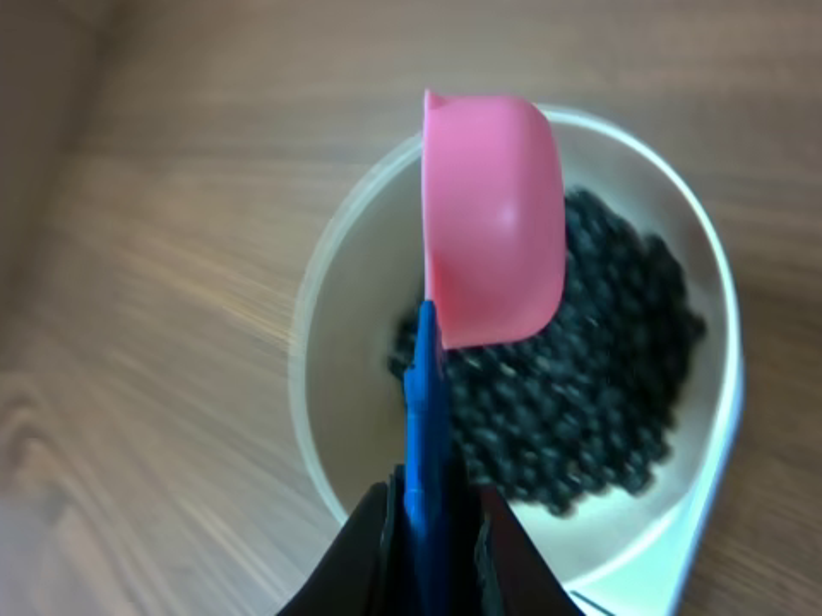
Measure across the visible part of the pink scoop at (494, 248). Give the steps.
True span ≈ 7.0 cm
Endpoints: (488, 95), (498, 343)
Span in the image = √((498 − 488)² + (343 − 95)²) = 248 px
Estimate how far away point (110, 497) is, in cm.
49.4
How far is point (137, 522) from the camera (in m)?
0.46
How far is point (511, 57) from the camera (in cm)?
34.0
